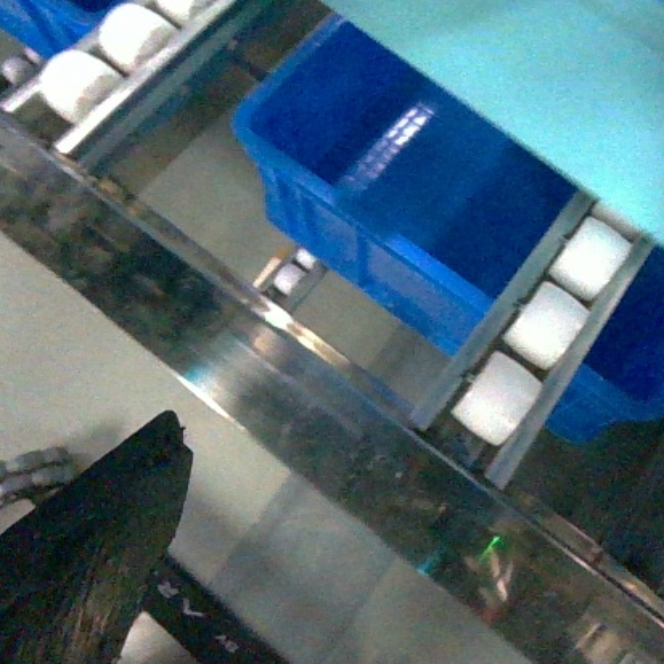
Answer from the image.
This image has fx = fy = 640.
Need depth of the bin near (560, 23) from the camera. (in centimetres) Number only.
20.5
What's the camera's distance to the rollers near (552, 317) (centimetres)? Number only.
25.5
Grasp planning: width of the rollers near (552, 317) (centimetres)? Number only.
4.4
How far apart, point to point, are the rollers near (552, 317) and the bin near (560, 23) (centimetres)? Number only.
10.9
